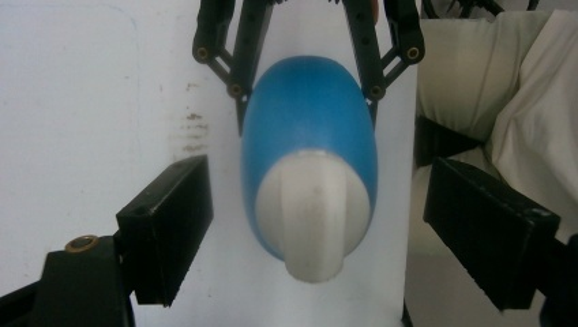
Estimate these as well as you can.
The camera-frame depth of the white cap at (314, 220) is 3.4 inches.
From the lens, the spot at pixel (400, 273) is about 13.1 inches away.
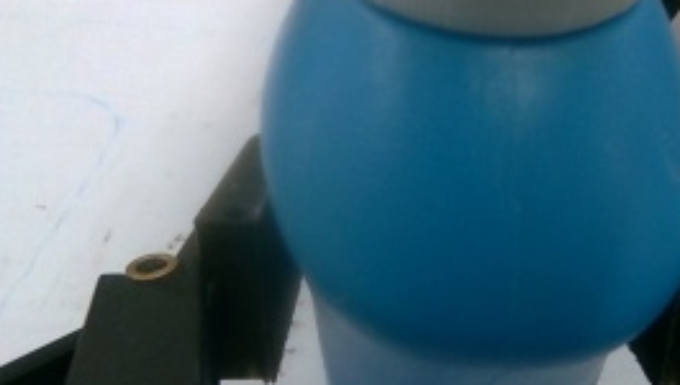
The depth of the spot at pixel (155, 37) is 13.9 inches.
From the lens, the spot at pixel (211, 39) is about 13.8 inches away.
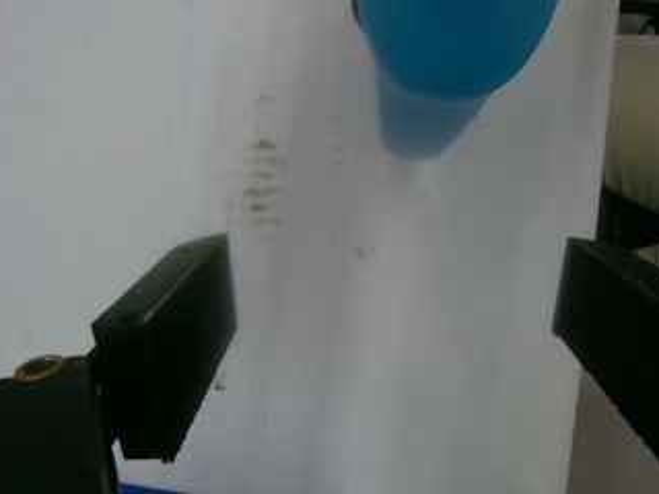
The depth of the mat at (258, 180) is 12.9 inches.
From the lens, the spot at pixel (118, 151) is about 13.4 inches away.
